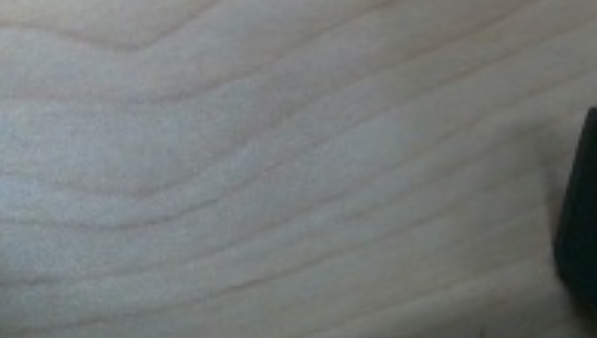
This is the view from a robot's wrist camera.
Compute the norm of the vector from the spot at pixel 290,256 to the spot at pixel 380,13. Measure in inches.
1.8
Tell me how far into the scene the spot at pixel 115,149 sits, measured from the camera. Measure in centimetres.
10.5
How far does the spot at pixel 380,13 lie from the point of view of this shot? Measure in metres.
0.121
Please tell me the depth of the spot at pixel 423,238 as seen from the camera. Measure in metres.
0.110
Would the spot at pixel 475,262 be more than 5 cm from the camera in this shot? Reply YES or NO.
YES
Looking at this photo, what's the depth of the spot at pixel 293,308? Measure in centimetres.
10.3
